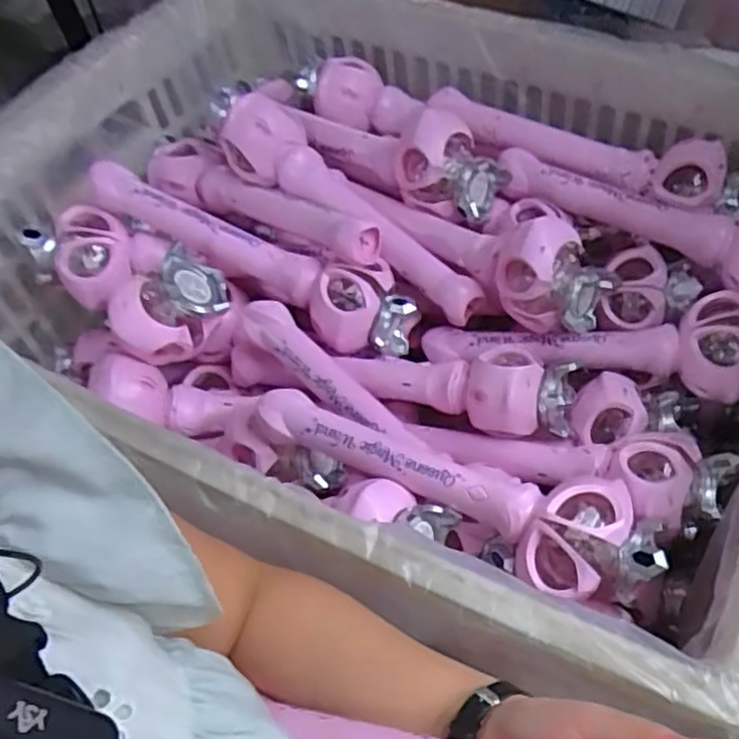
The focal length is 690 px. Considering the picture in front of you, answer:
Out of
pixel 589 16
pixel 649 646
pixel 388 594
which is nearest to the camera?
pixel 649 646

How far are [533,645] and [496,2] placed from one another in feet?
2.44

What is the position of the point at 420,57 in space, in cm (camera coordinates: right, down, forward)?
(6.6, -35.5, 88.7)

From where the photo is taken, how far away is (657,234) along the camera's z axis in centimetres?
73.3

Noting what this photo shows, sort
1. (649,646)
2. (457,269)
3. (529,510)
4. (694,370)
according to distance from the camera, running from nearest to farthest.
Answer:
(649,646)
(529,510)
(694,370)
(457,269)

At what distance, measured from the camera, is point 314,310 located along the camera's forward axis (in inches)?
28.35

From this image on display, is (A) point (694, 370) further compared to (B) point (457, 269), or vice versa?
(B) point (457, 269)

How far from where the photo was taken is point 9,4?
1.30m

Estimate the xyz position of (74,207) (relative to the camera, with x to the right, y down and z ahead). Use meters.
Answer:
(-0.297, -0.156, 0.794)

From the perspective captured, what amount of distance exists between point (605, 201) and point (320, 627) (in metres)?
0.56

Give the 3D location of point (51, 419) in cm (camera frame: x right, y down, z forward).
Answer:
(-9.3, 1.7, 21.9)

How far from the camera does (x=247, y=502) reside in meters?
0.46

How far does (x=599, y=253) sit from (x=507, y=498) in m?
0.35

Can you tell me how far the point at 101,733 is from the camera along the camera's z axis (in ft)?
0.69

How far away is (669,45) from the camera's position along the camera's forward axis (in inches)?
29.97

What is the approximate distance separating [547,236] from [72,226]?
0.48 metres

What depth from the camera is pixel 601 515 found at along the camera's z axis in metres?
0.51

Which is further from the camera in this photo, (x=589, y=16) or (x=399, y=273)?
(x=589, y=16)

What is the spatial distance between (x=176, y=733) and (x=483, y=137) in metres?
0.71

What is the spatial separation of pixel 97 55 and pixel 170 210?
176 mm

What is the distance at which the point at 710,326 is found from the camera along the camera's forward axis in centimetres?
64.3

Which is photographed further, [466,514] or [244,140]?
[244,140]

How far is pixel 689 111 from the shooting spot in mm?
746
